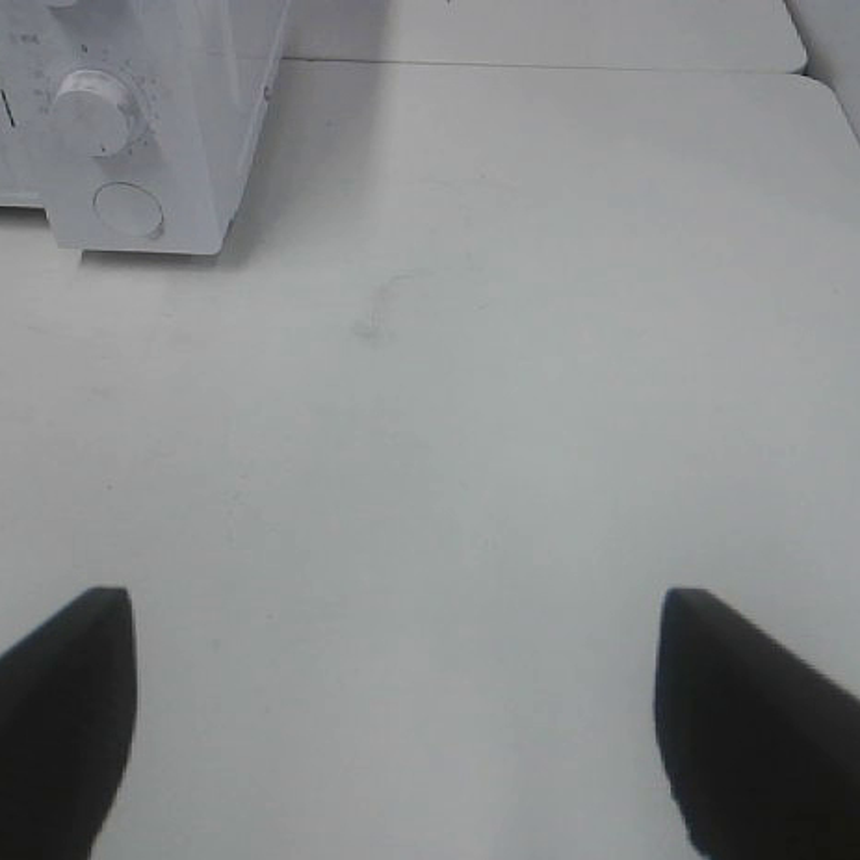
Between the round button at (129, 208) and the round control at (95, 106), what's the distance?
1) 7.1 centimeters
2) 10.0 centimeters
1) 7.1 centimeters
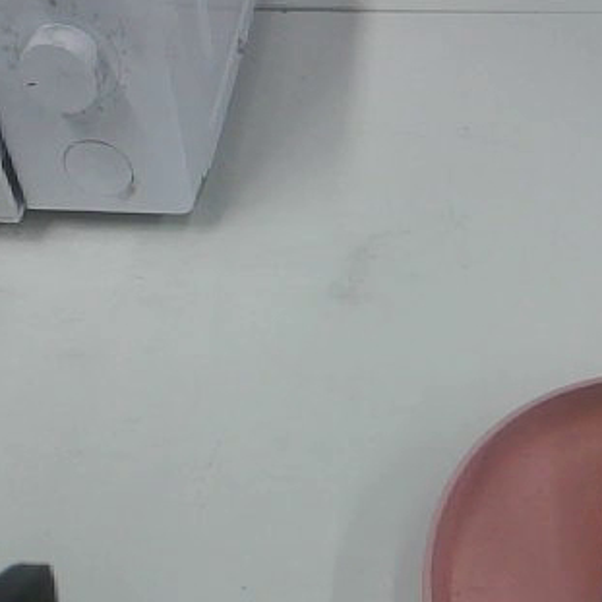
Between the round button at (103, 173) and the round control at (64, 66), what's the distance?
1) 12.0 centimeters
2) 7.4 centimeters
2) 7.4 centimeters
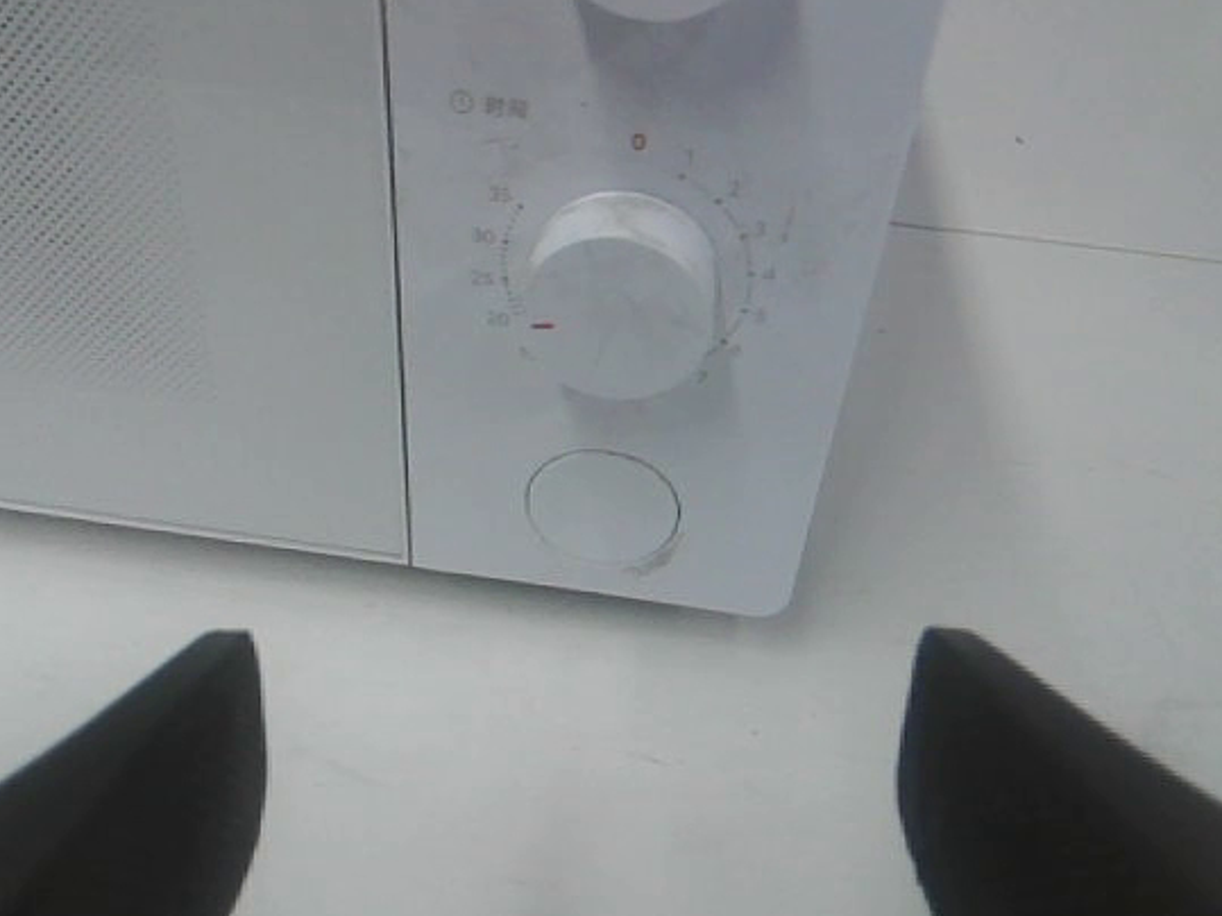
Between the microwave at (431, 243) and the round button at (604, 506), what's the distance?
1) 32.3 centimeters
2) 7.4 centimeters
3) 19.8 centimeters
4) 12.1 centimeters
2) 7.4 centimeters
